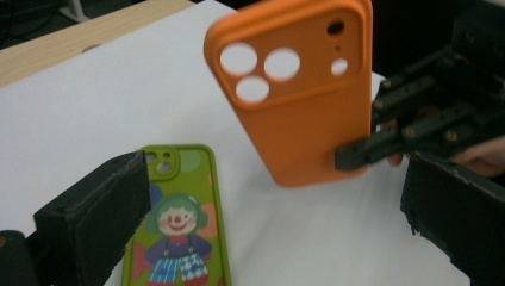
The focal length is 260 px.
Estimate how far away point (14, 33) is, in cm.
137.8
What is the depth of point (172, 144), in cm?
25.5
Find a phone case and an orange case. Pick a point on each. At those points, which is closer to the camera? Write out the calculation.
Phone case: at (175, 255), depth ≈ 19.4 cm
Orange case: at (301, 112), depth ≈ 14.7 cm
Depths: 14.7 < 19.4
Closer to the camera: orange case
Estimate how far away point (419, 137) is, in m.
0.161
